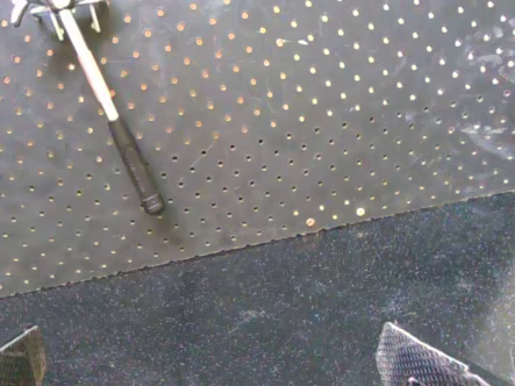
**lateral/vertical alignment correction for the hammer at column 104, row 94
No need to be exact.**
left by 3 in and up by 1 in

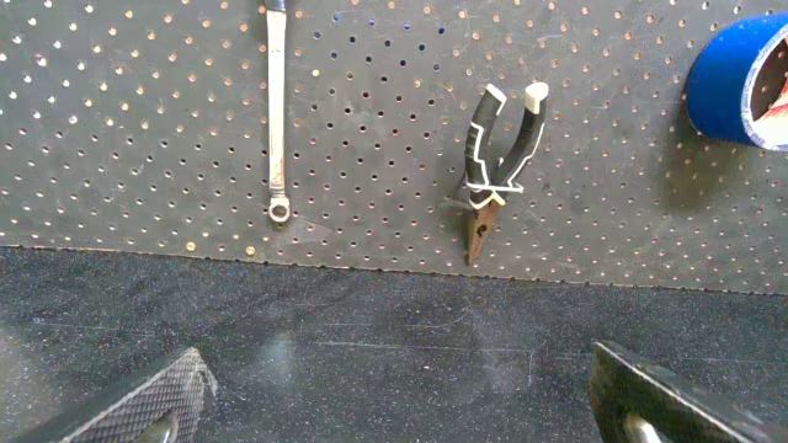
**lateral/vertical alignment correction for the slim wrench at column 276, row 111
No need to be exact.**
left by 4 in and up by 1 in

